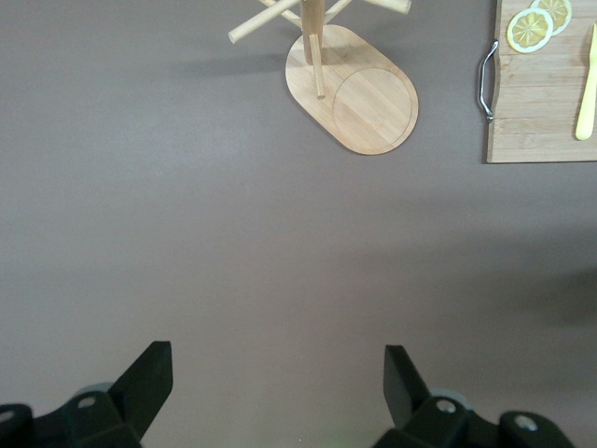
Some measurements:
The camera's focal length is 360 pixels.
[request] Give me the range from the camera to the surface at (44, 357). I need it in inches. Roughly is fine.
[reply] 25 in.
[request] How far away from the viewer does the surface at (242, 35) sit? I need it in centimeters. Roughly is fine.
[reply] 31 cm.
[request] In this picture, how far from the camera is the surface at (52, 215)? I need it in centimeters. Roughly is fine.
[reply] 60 cm.
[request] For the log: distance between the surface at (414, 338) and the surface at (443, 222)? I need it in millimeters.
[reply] 203 mm.
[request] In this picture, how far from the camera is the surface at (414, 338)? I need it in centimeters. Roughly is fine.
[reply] 61 cm.
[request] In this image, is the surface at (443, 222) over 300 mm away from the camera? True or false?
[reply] True.
